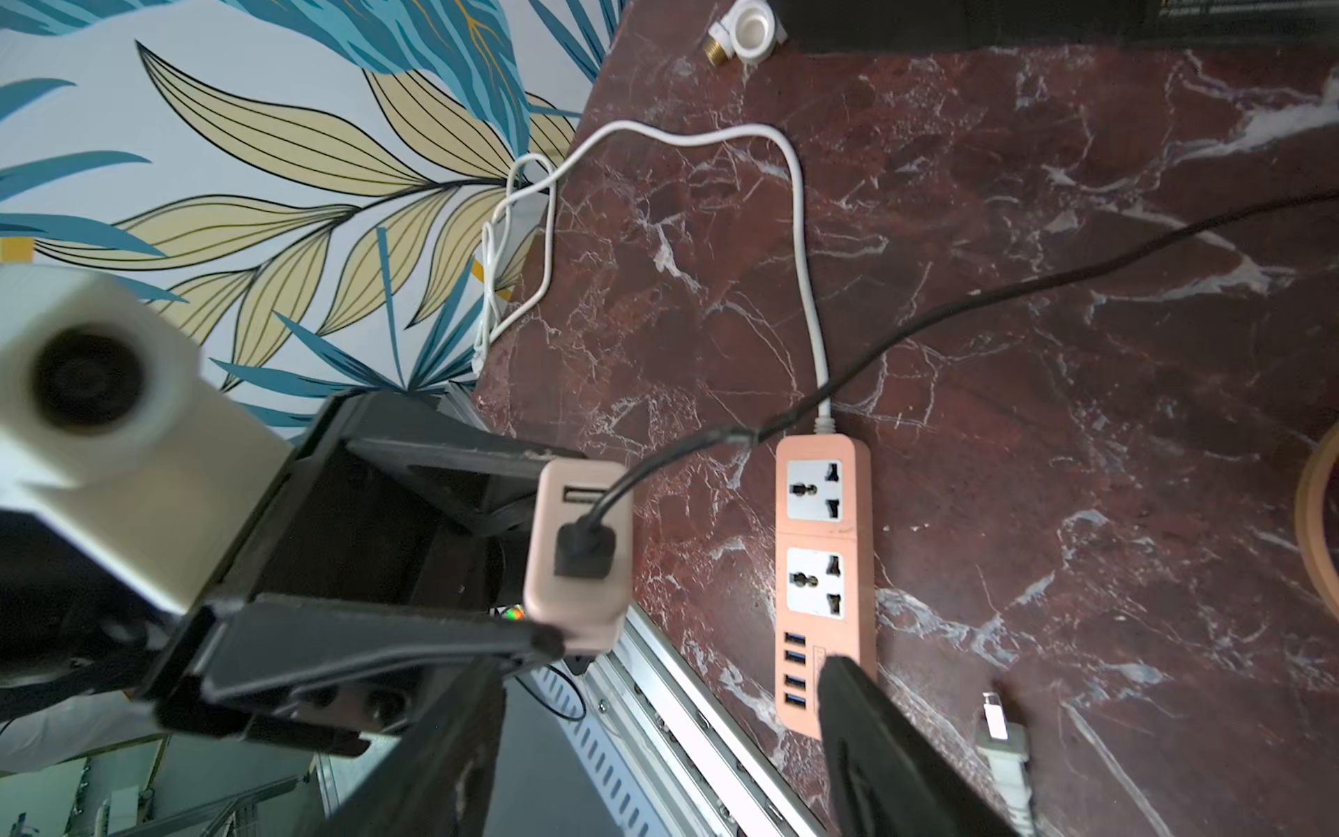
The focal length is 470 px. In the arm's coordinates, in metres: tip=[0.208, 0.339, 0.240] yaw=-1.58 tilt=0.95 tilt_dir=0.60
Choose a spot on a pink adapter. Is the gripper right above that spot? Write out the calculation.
Pink adapter: pixel (579, 600)
Where the gripper would land: (910, 598)
Gap right in the picture ≈ -0.023 m
Gap up in the picture ≈ 0.013 m
Picture right, in the arm's axes = (cos(yaw), sin(yaw)) = (cos(-1.58), sin(-1.58)) = (-0.009, -1.000)
Picture up, in the arm's axes = (-sin(yaw), cos(yaw)) = (1.000, -0.009)
Move = gap right × picture right + gap up × picture up = -0.023 × (-0.009, -1.000) + 0.013 × (1.000, -0.009) = (0.013, 0.023) m
Target = tip + move = (0.208, 0.339) + (0.013, 0.023) = (0.221, 0.362) m
Length of the move = √(0.013² + 0.023²) = 0.026 m
Lined up (within 0.02 m)? 0.026 ≥ 0.02, so no
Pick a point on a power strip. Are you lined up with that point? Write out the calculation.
Power strip: pixel (823, 540)
Where the gripper would land: (910, 598)
Gap right in the picture ≈ -0.036 m
Gap up in the picture ≈ 0.030 m
Picture right, in the arm's axes = (cos(yaw), sin(yaw)) = (cos(-1.58), sin(-1.58)) = (-0.009, -1.000)
Picture up, in the arm's axes = (-sin(yaw), cos(yaw)) = (1.000, -0.009)
Move = gap right × picture right + gap up × picture up = -0.036 × (-0.009, -1.000) + 0.030 × (1.000, -0.009) = (0.030, 0.036) m
Target = tip + move = (0.208, 0.339) + (0.030, 0.036) = (0.238, 0.375) m
Length of the move = √(0.030² + 0.036²) = 0.047 m
Lined up (within 0.02 m)? 0.047 ≥ 0.02, so no
